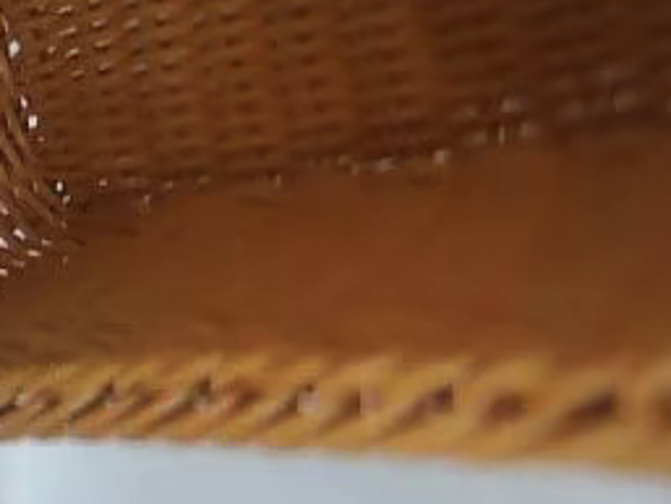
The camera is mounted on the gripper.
Which has the larger depth value, the spot at pixel (278, 502) or the spot at pixel (356, 84)? The spot at pixel (278, 502)
For the spot at pixel (176, 178) and the spot at pixel (413, 97), whose distance to the camera is larger? The spot at pixel (176, 178)
Checking: how far is the spot at pixel (356, 121) from my camera right now, in inches? 13.1 in
How far from the camera would you say the spot at pixel (502, 58) is, in inches? 11.8 in
Report the depth value at the spot at pixel (332, 186). (Unit: inches) 12.9 in
